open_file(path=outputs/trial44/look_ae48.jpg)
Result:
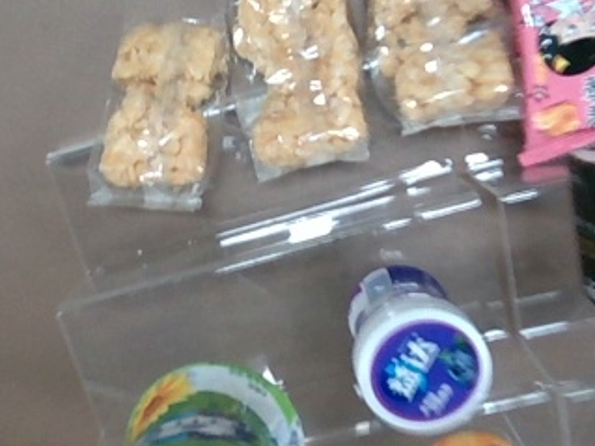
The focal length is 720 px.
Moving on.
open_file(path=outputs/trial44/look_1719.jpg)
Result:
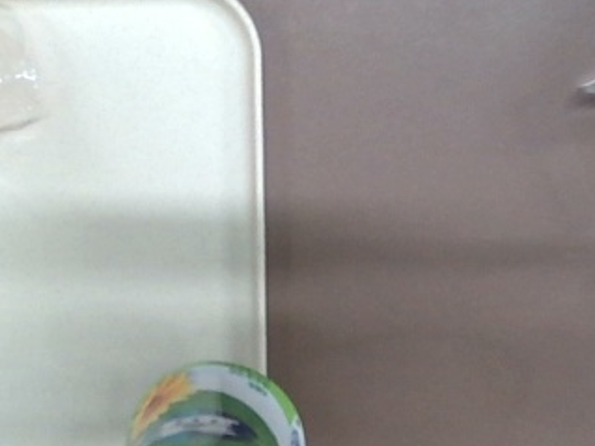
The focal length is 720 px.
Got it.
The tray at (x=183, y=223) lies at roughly 346 millimeters from the camera.
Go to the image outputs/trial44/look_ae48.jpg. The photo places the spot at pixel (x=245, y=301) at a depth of 467 millimeters.
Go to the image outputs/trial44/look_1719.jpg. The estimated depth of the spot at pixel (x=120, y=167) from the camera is 341 millimeters.
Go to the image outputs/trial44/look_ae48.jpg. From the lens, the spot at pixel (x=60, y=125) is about 449 millimeters away.
